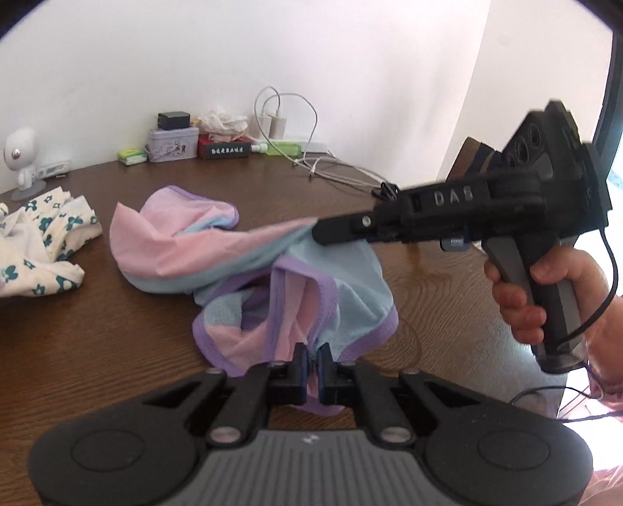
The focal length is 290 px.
**When you look at this picture and think about how far things are from the camera, which would you say is nearer, the point at 162,140 or the point at 200,328? Tell me briefly.**
The point at 200,328 is nearer.

**Does the gap between the lens and the point at 337,69 exceed 1 m? True or false?**
false

**Which is more close to camera, the point at 184,145 or the point at 259,237? Tell me briefly.**
The point at 259,237 is closer to the camera.

**Check whether the distance from the camera to the point at 120,154 is below 1 m. True or false?**
true

**Less than 0.3 m between the lens and the point at 374,55? True or false?**
false

**Measure how far the point at 162,140 and the point at 200,328 are from each other. Answer in m. Tell me briefly.**
approx 0.460 m

**I'd like to know the distance between the point at 337,69 and the point at 120,154. Answer in m. Tell me briefly.**
About 0.582 m.

